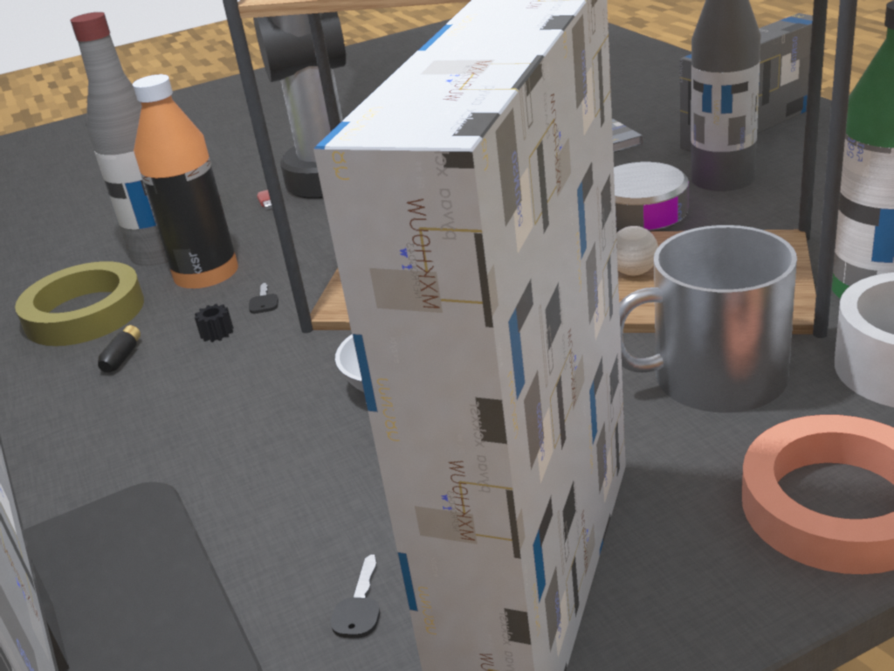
The distance between the camera and the ball at <636, 250> comes out to 0.803 m.
Of the plug at <118, 349> and pixel <464, 523>, nearest the camera position is pixel <464, 523>.
Of the key at <264, 301> and pixel <717, 321>, the one with the larger depth is the key at <264, 301>.
The Euclidean distance from pixel <805, 293> to the ball at <636, 250> measures 0.133 m.
In camera coordinates, pixel <805, 293> has a depth of 0.773 m.
In the real scene, the plug at <118, 349> and pixel <717, 321> are separated by 0.473 m, point to point.
Of the two, pixel <770, 650> and pixel <730, 291>, the one nearest the camera is pixel <770, 650>.
The distance separating pixel <567, 642> and the key at <264, 301> is roughly 0.466 m.
